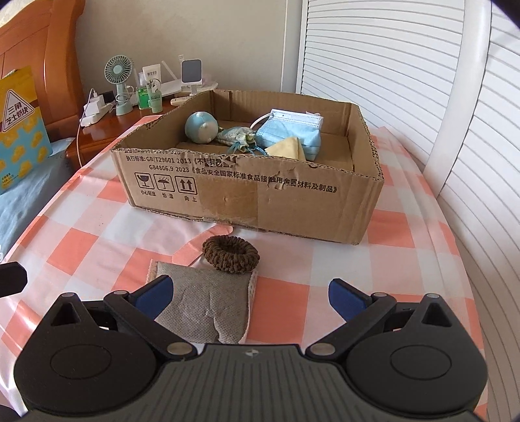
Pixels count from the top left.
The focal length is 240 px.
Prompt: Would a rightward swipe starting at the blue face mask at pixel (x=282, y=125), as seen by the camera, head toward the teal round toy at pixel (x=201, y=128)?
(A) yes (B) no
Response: (B) no

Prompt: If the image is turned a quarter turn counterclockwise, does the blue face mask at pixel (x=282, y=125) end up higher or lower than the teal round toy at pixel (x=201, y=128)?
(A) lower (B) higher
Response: (B) higher

